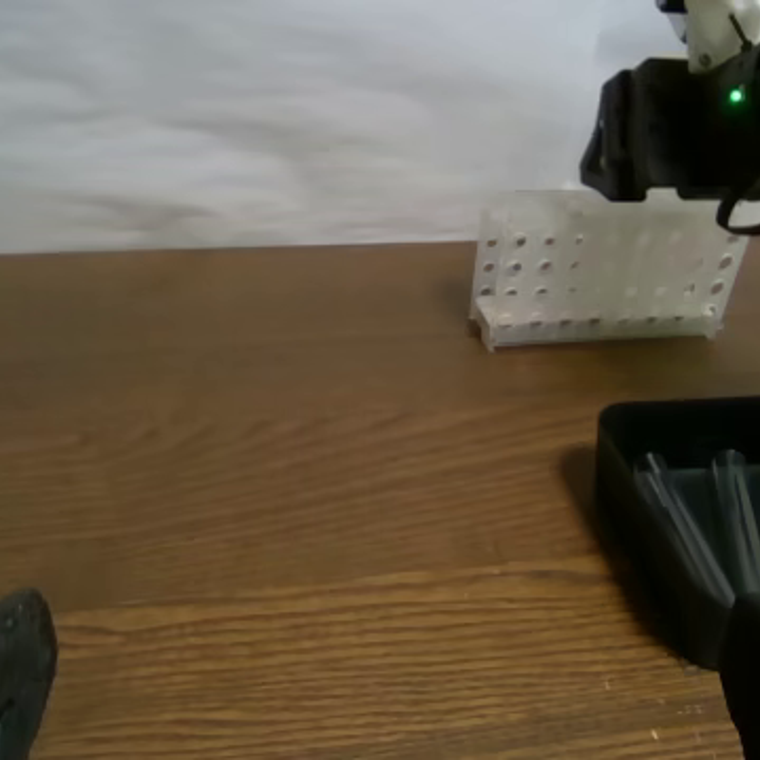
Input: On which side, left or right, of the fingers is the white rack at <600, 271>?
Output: right
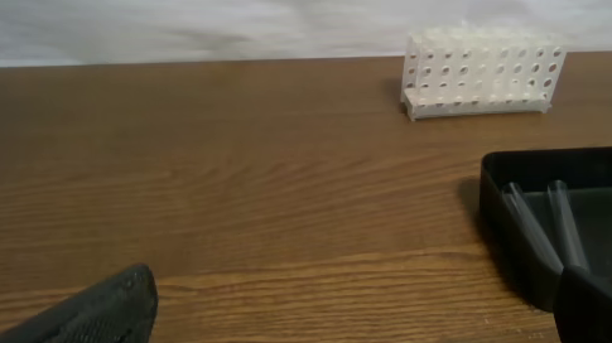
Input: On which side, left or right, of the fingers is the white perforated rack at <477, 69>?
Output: right
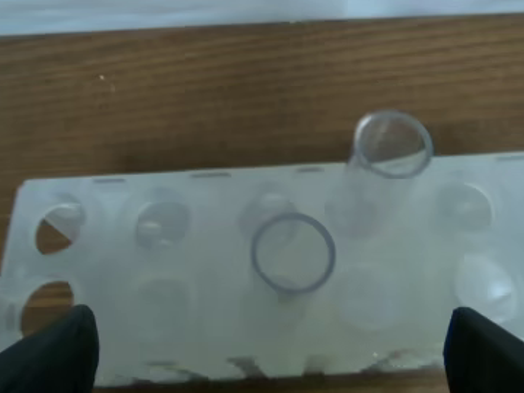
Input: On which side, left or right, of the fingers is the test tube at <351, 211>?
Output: right
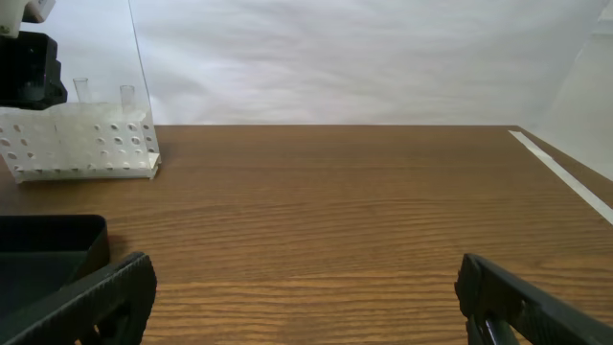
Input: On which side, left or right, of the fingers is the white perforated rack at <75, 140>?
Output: left
